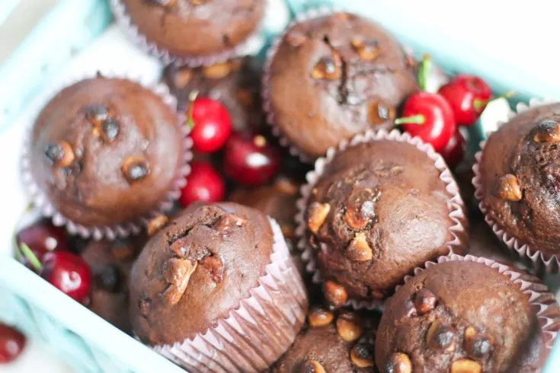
- From this vantage point, how far off is the paper cupcake liner at x=366, y=138? A rough figure will do. Answer in a sentence.
- The photo places the paper cupcake liner at x=366, y=138 at a depth of 408 mm.
- Edge to edge, how wide is the paper cupcake liner at x=366, y=138? A rough figure will do. Answer in a sentence.
- The real-world width of the paper cupcake liner at x=366, y=138 is close to 69 mm.
- Does the chocolate muffin at x=378, y=218 measure less than 30 mm from side to side?
- no
- Give me the width of the red cherry at x=429, y=119, please. A rough figure will do. Answer in a sentence.
- The red cherry at x=429, y=119 is approximately 21 mm in width.
- what is distance of the chocolate muffin at x=378, y=218 to the camera
A rough figure will do. Answer in a sentence.
- The distance from the camera to the chocolate muffin at x=378, y=218 is 375 mm.
- Let me know the depth of the cherry stem at x=485, y=102. A rough figure will do. Answer in a sentence.
- The depth of the cherry stem at x=485, y=102 is 422 mm.
